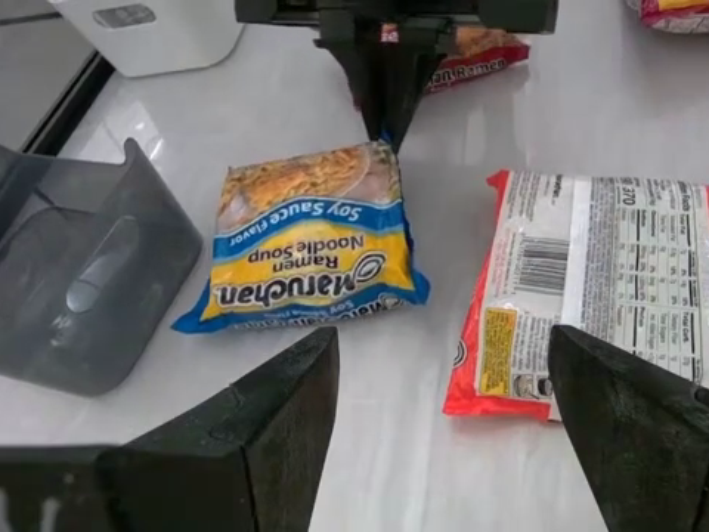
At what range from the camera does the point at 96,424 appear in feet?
0.934

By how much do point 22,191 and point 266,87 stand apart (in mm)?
205

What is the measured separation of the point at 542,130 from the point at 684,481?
0.931 ft

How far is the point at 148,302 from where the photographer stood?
0.967 ft

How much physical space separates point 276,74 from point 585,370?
0.406 metres

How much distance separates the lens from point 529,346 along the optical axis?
0.662 feet

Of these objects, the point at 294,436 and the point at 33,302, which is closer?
the point at 294,436

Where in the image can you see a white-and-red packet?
[598,288]

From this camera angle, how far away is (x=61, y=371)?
0.853 feet

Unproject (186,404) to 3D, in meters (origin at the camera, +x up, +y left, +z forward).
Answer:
(-0.077, 0.092, 0.274)

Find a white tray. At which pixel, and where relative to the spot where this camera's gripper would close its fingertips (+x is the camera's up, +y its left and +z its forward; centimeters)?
(148, 28), offset (22.5, 19.7, 32.3)

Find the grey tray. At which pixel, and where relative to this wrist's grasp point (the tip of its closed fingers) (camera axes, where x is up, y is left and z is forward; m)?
(30, 251), offset (0.031, 0.265, 0.277)

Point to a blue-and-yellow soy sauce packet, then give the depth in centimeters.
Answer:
(309, 237), 27.2 centimeters

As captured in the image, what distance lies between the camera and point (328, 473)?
229 mm

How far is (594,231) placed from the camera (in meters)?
0.218

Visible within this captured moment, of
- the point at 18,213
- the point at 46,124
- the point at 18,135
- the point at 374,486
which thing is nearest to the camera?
the point at 374,486

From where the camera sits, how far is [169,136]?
0.422 m

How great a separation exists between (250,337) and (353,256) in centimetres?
8.2

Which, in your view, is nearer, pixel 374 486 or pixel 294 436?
pixel 294 436

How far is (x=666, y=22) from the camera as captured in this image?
0.279 meters

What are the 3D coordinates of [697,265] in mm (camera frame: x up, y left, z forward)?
(0, -152, 196)
